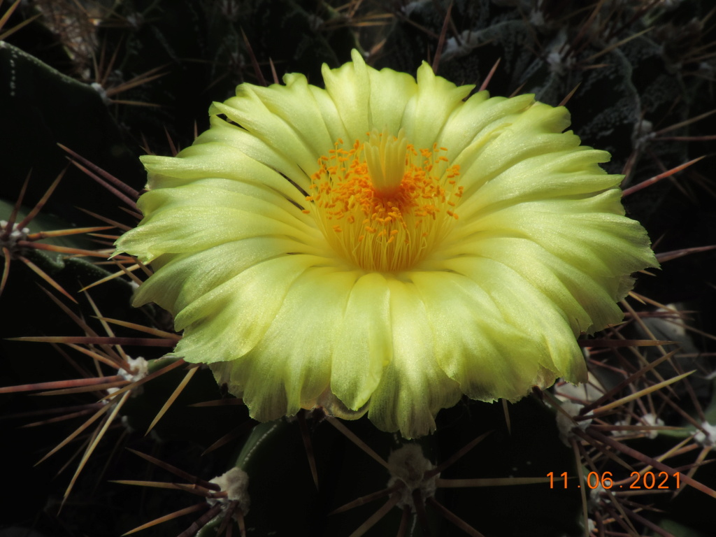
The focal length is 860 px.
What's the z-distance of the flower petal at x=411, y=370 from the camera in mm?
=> ~111 millimeters
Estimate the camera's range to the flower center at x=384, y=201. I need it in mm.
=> ~145 millimeters
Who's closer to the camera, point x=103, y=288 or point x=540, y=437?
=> point x=540, y=437
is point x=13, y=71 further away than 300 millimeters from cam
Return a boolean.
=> false
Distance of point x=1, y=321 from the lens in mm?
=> ~152 millimeters
